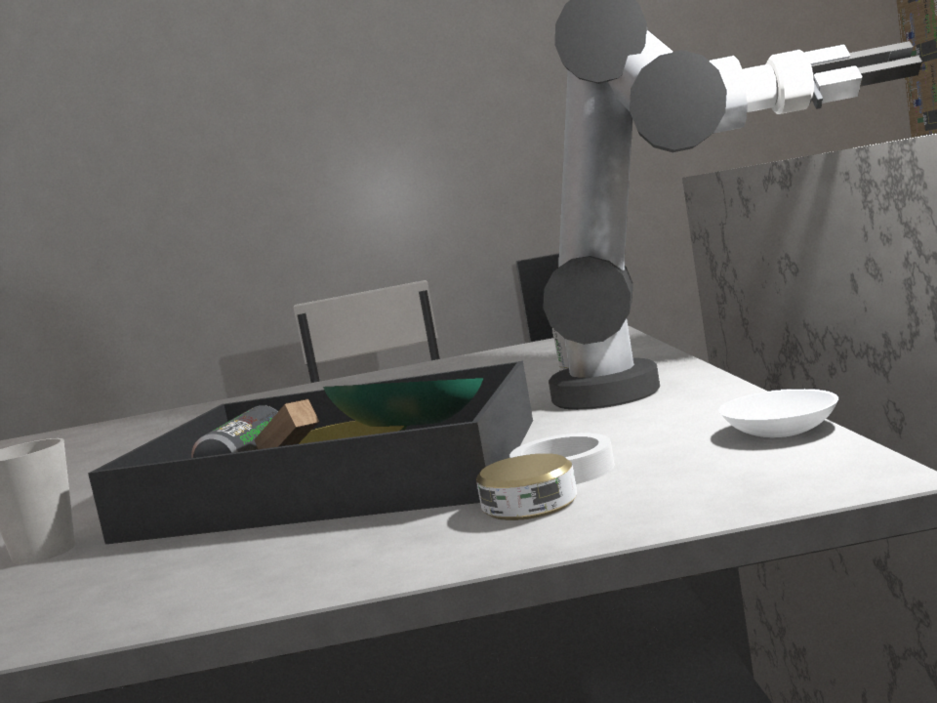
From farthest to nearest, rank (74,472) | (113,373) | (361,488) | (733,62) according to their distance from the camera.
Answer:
1. (113,373)
2. (74,472)
3. (733,62)
4. (361,488)

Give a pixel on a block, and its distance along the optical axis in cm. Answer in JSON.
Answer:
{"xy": [288, 426], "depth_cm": 94.7}

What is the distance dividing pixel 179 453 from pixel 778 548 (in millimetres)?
694

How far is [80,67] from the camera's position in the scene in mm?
3791

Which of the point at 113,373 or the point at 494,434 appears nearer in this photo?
the point at 494,434

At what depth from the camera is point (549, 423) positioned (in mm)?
1124

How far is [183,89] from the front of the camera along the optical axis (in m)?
3.86

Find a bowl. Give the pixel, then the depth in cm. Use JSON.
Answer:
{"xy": [779, 408], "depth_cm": 96.1}

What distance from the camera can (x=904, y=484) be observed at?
721 millimetres

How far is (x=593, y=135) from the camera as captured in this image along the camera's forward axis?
112.3cm

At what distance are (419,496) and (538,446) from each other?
0.463ft

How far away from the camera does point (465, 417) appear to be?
116.2 cm

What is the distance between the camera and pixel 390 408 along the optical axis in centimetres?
96.0

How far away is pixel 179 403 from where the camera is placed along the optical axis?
157.58 inches

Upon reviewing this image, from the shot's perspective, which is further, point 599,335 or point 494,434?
point 599,335

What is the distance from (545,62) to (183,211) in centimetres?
166.2

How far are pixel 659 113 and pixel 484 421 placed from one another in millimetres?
418

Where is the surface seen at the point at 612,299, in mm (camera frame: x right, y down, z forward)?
(173, -63, 1136)

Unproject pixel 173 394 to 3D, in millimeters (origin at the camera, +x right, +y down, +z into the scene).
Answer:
(-1247, 183, 3995)
